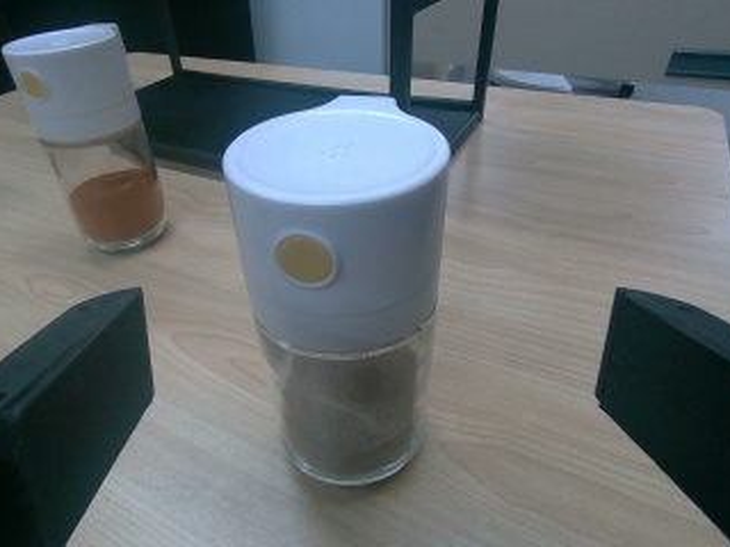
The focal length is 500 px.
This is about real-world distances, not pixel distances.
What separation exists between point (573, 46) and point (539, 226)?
1.340m

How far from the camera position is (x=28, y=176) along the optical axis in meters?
0.444

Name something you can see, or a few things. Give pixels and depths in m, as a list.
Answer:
- white-capped jar (343, 283): 0.121 m

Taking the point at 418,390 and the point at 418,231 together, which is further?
the point at 418,390

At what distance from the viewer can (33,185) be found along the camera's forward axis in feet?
1.411

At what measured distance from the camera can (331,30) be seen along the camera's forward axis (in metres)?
1.787

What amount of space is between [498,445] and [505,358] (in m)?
0.052

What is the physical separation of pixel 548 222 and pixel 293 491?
0.827 ft

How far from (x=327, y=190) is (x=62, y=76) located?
0.754 feet

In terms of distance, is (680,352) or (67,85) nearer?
(680,352)

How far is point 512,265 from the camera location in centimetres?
31.6

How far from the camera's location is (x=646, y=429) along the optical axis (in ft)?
0.290

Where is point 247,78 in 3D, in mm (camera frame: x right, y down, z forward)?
(-150, -249, 623)

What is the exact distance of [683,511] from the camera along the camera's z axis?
0.192m

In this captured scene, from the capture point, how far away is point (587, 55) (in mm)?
1443

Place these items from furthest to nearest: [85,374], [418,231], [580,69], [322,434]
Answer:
1. [580,69]
2. [322,434]
3. [418,231]
4. [85,374]

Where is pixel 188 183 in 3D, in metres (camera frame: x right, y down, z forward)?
(-0.155, -0.079, 0.425)

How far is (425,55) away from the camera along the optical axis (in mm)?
1695
